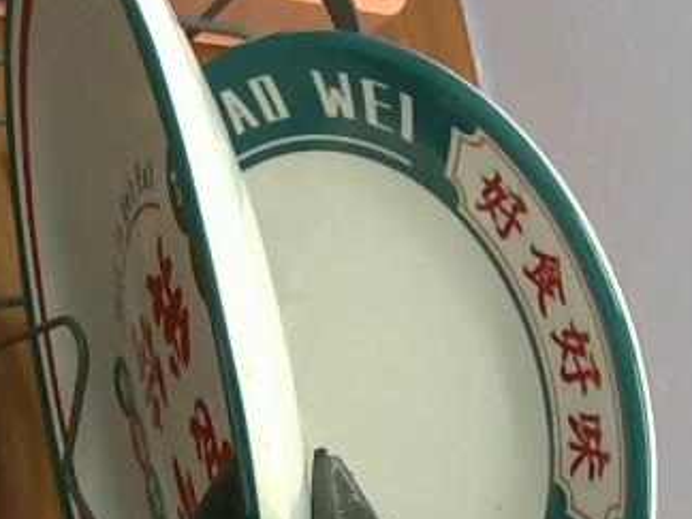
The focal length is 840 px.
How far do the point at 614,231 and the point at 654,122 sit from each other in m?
0.059

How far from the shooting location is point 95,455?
0.227m

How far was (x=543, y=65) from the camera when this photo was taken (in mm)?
493

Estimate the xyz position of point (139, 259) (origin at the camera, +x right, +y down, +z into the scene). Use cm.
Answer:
(-4.4, 0.0, 17.8)

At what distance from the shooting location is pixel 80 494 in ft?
0.771

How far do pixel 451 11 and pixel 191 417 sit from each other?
395 mm

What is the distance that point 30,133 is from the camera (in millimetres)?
216

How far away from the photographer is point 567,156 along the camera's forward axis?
485mm

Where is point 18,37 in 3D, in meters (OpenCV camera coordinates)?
(-0.076, -0.051, 0.198)

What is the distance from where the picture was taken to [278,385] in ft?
0.336

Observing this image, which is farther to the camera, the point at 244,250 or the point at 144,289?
the point at 144,289

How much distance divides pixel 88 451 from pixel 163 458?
5.7 cm

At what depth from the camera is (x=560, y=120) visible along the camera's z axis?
48.7 centimetres

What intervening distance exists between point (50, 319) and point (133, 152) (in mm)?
90

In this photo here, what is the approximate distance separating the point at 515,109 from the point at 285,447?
432 mm

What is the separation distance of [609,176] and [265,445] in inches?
15.96

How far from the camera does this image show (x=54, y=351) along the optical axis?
0.238 m

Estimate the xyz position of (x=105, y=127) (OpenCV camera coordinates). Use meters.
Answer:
(-0.050, -0.027, 0.178)

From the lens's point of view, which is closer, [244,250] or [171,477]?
[244,250]

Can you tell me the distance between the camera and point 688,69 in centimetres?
44.0

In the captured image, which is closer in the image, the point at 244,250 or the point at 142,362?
the point at 244,250
